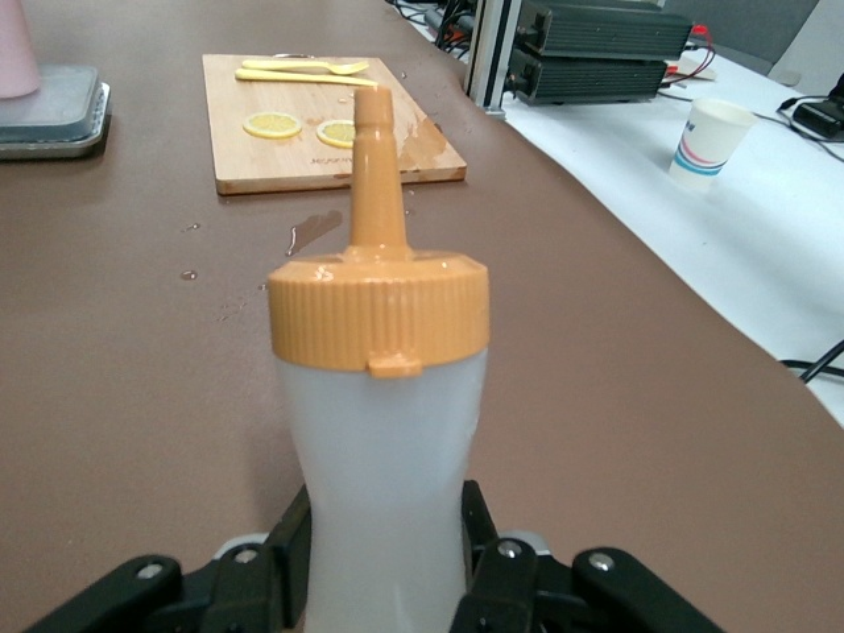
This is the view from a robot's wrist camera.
- Would the paper cup @ [712, 140] go between two walls 14 centimeters apart?
(1) No
(2) Yes
- 2
- I want to know how far the sauce bottle @ [380, 437] is from the paper cup @ [712, 140].
(1) 32.7 centimeters
(2) 60.8 centimeters
- 2
- What is the depth value of the sauce bottle @ [380, 437]?
(1) 1.4 centimeters
(2) 2.9 centimeters
(3) 5.8 centimeters
(4) 11.9 centimeters
- 4
